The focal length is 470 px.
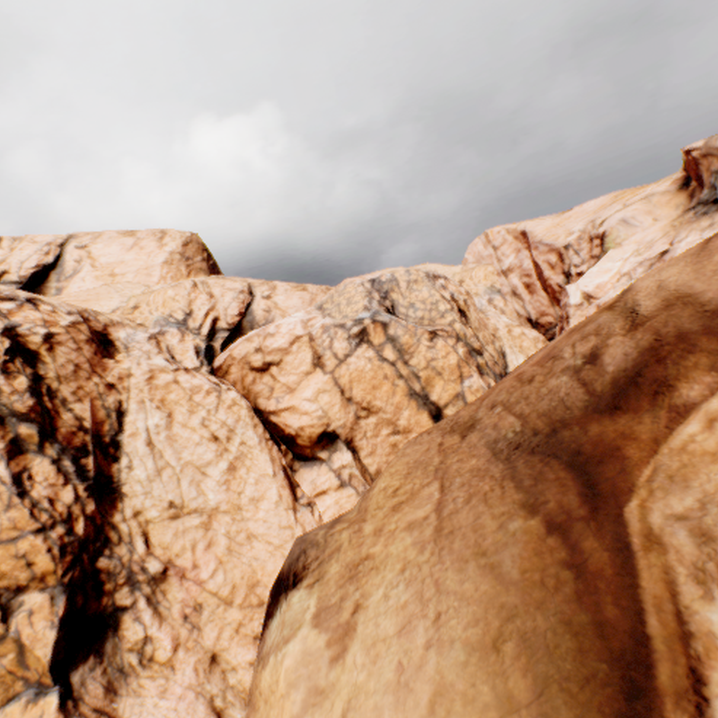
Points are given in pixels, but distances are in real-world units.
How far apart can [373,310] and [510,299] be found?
21.3 meters

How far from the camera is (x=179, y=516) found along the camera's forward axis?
24311 millimetres

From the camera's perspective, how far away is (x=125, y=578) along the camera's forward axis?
2094cm

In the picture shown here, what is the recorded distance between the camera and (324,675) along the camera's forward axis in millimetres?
3135

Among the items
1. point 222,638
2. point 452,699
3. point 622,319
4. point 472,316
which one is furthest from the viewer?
point 472,316

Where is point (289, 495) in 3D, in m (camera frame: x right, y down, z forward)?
(-4.11, 8.05, 27.91)

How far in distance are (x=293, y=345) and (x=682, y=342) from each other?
2949 centimetres

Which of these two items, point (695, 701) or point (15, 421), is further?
point (15, 421)

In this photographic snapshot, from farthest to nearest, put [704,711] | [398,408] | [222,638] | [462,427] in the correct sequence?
[398,408]
[222,638]
[462,427]
[704,711]

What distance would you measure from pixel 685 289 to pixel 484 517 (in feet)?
11.0

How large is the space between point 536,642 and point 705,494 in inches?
66.0

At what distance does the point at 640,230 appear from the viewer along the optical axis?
34.7m

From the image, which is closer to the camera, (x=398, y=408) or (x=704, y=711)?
(x=704, y=711)

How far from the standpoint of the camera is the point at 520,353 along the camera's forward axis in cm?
4254

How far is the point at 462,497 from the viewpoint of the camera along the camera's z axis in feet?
13.0

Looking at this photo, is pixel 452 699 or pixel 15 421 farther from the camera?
pixel 15 421

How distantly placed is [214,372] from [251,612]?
1532cm

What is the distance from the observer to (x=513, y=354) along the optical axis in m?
41.9

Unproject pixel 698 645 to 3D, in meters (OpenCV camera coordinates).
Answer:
(1.76, 1.48, 2.45)

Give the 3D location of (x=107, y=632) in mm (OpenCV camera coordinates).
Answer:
(-10691, 11608, 20416)

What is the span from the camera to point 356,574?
147 inches

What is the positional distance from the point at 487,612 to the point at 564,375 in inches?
127

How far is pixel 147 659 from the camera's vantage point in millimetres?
20399
